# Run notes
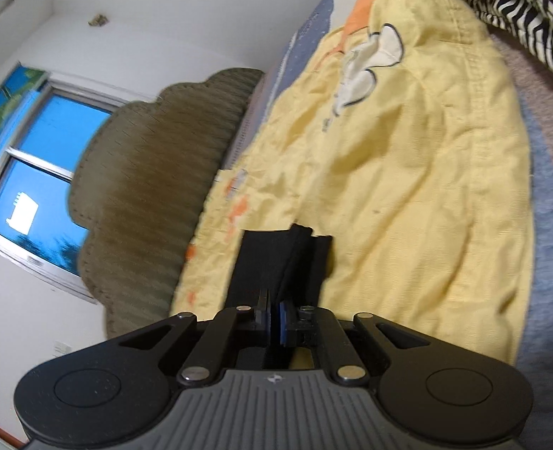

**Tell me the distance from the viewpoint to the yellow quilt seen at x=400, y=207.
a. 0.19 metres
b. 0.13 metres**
b.

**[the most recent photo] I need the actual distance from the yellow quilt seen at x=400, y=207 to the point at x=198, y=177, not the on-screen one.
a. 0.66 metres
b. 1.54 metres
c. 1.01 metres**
b.

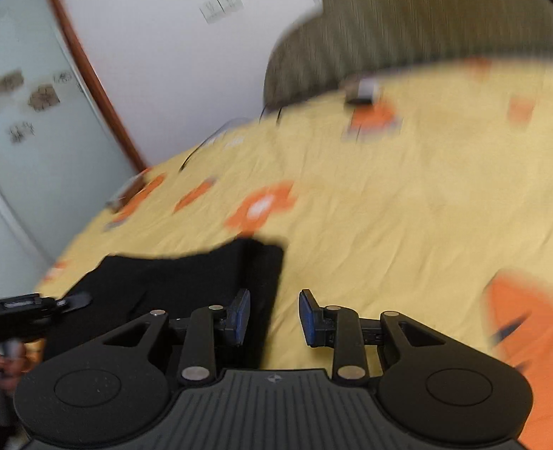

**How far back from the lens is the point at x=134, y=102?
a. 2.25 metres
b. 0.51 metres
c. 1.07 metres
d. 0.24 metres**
c.

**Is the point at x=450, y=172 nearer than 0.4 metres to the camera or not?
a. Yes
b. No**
a.

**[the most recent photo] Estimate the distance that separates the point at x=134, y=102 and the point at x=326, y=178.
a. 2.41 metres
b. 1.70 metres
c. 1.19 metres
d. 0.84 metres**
c.

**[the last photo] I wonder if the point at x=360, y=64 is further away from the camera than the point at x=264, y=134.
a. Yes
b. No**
a.

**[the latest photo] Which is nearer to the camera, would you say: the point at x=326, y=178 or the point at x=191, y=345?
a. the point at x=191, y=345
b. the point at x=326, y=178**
a.

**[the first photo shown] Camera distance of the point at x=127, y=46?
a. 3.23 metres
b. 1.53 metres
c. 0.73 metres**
b.

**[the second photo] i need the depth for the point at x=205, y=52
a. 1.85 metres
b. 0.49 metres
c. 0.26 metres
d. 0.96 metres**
d.

